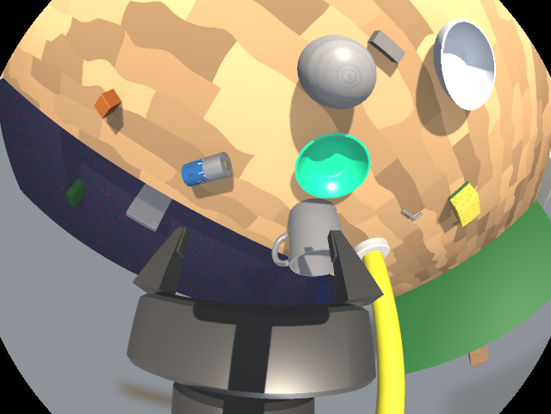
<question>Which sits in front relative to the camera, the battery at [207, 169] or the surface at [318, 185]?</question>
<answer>the battery at [207, 169]</answer>
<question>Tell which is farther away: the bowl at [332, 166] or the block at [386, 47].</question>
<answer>the bowl</answer>
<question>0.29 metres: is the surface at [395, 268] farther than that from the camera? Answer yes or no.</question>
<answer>yes</answer>
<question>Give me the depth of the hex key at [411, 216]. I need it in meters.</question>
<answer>0.303 metres</answer>
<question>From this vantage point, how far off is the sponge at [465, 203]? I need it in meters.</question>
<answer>0.231 metres</answer>
